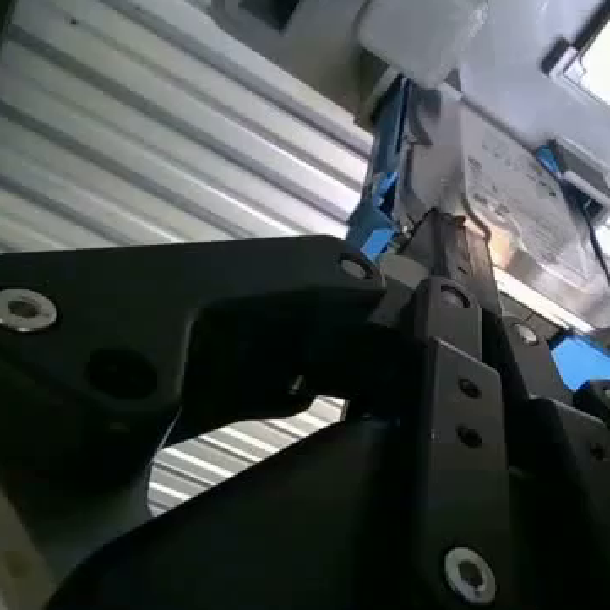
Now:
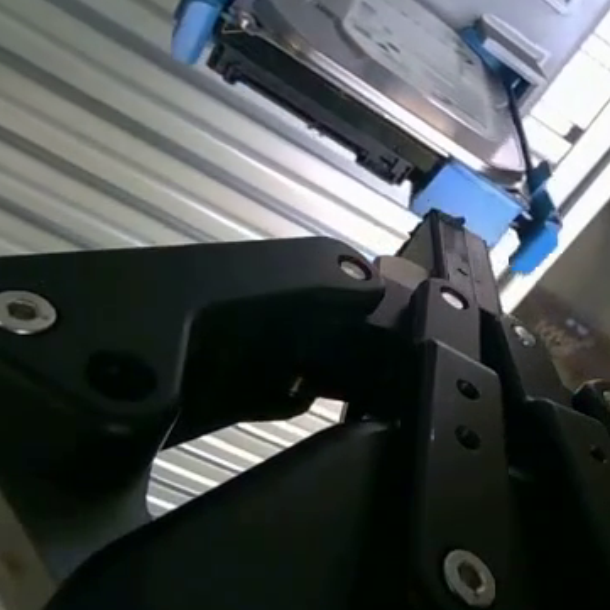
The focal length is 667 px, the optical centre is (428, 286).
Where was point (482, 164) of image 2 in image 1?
[587, 326]
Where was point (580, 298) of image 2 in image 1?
hidden
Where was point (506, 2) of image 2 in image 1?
[578, 126]
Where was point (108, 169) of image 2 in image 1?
hidden
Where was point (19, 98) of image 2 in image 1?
[129, 205]
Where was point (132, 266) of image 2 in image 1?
on the gripper
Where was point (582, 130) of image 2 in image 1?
out of view
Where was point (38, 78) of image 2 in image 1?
[148, 188]
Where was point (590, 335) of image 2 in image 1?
hidden
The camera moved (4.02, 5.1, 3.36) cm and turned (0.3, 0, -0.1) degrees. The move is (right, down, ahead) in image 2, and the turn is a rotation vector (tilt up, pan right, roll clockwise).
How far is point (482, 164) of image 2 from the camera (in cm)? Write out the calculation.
Match in image 1: (587, 326)
Lens distortion: small
Without the rotation = (587, 326) rotated by (-0.3, 0, 0.1) degrees = (587, 330)
Parallax in y = 330 - 164 = 166 px
Pixels from centre = 330 - 286 = 44 px
Depth = (focal length × move down - pixels from centre × move ahead) / parallax = (667 × 5.1 - 44 × 3.36) / 166 = (3401.7 - 147.84) / 166 = 3253.86 / 166 = 19.6 cm
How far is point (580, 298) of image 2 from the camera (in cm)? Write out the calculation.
Match in image 1: hidden, so can't triangulate
Depth by eye ≈ 136.0 cm
